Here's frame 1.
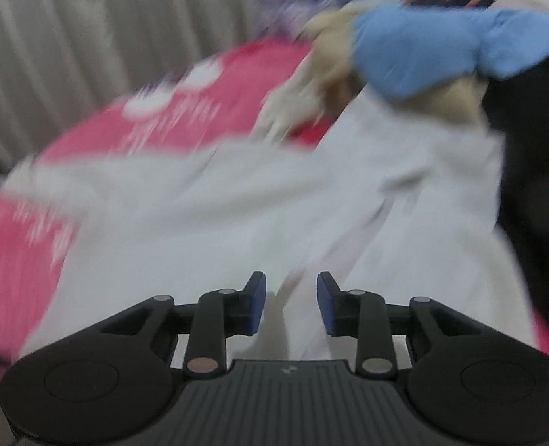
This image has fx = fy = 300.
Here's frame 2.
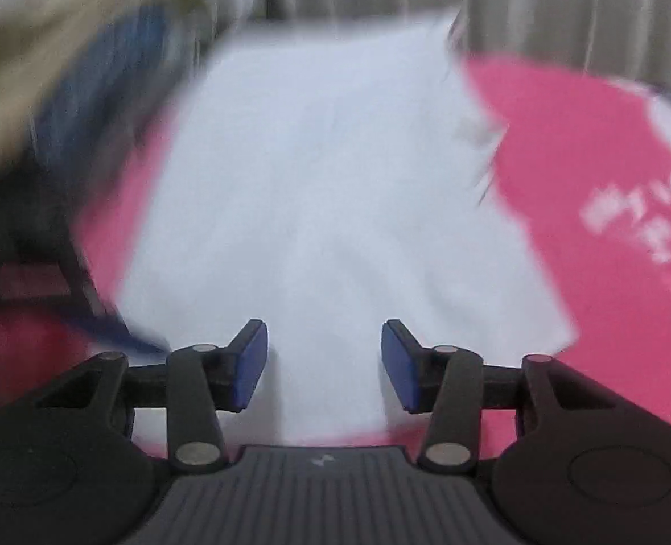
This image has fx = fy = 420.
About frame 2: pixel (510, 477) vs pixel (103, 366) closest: Pixel (510, 477)
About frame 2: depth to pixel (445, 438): 2.6 inches
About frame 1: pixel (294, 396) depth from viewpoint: 2.0 inches
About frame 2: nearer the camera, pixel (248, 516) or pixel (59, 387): Pixel (248, 516)
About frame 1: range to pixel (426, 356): 2.3 inches
